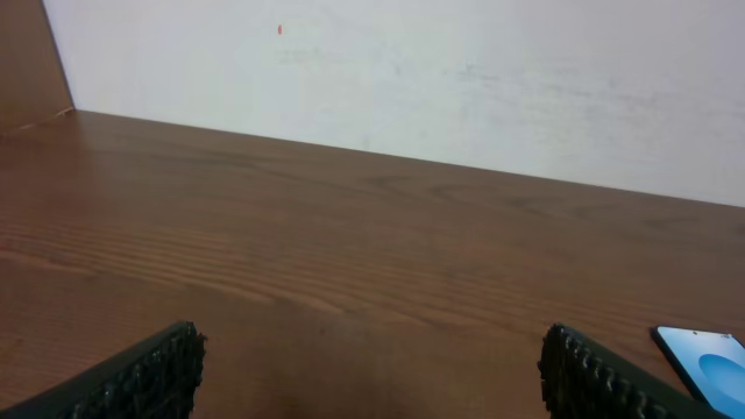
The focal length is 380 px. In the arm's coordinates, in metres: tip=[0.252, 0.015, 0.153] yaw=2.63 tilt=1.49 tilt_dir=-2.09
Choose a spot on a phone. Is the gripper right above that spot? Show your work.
Phone: at (704, 354)
Spot straight below the gripper: below the picture
Error right in the picture ≈ 0.302 m
Error up in the picture ≈ 0.147 m
Picture right, in the arm's axes = (cos(yaw), sin(yaw)) = (cos(2.63), sin(2.63)) = (-0.872, 0.490)
Picture up, in the arm's axes = (-sin(yaw), cos(yaw)) = (-0.490, -0.872)
Move = error right × picture right + error up × picture up = 0.302 × (-0.872, 0.490) + 0.147 × (-0.490, -0.872) = (-0.335, 0.020) m
Target = tip + move = (0.252, 0.015) + (-0.335, 0.020) = (-0.083, 0.035) m
Distance to move = √((-0.335)² + 0.020²) = 0.336 m
Lined up (within 0.02 m)? 0.336 ≥ 0.02, so no
